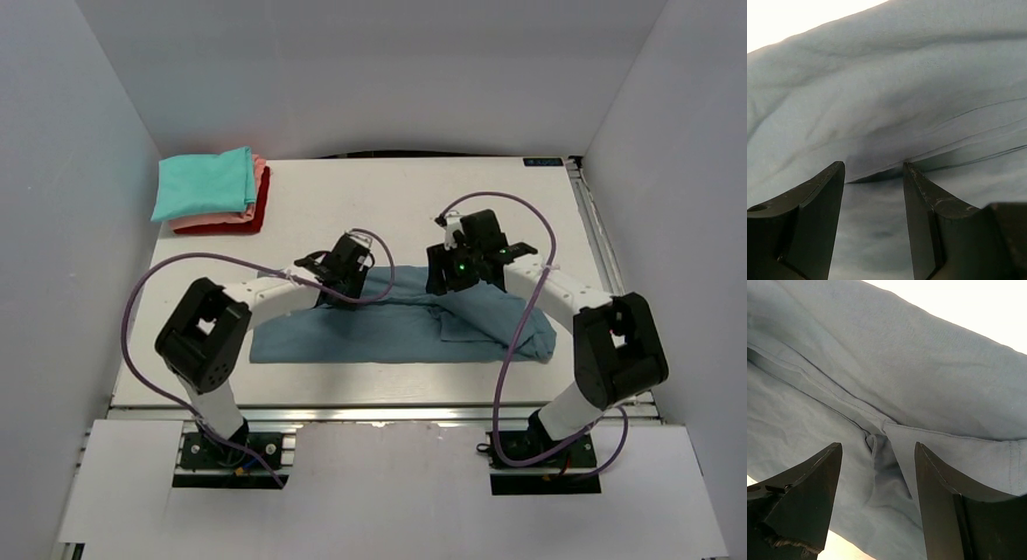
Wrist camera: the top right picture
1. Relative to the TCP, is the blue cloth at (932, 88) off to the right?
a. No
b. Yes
b
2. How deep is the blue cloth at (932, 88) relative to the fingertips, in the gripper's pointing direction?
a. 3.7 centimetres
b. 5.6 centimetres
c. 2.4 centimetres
a
